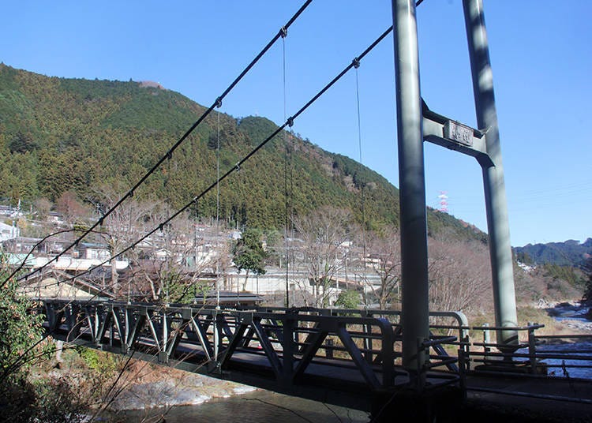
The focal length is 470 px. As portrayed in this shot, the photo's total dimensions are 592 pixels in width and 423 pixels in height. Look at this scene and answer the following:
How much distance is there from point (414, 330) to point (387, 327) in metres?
0.26

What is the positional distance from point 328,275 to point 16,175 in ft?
150

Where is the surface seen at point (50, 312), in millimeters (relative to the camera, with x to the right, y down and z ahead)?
(-5810, 2386, 11242)

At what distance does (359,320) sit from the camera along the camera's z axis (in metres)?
4.33

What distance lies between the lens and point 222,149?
6681cm

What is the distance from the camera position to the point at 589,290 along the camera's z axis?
34.9m

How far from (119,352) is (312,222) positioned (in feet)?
67.3

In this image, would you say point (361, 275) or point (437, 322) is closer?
point (437, 322)

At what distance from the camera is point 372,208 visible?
5109 cm

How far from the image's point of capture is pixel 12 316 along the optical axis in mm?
7262

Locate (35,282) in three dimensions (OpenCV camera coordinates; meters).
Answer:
(-6.25, 1.72, 11.41)

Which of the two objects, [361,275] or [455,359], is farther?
[361,275]

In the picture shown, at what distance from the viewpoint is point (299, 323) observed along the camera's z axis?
14.2 metres

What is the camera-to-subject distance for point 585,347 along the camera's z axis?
1570cm

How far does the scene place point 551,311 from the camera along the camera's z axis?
37844 millimetres

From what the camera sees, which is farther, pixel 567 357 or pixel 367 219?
pixel 367 219

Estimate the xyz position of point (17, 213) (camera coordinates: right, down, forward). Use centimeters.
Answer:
(-2061, 15, 3512)

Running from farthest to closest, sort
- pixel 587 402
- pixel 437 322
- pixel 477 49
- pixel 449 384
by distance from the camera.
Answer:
pixel 437 322
pixel 477 49
pixel 449 384
pixel 587 402

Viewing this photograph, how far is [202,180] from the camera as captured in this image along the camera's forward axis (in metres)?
49.8

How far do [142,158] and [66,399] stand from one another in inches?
2253

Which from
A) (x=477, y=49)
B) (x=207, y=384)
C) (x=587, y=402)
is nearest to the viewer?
(x=587, y=402)

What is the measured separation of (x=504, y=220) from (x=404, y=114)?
273 centimetres

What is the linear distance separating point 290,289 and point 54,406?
24019mm
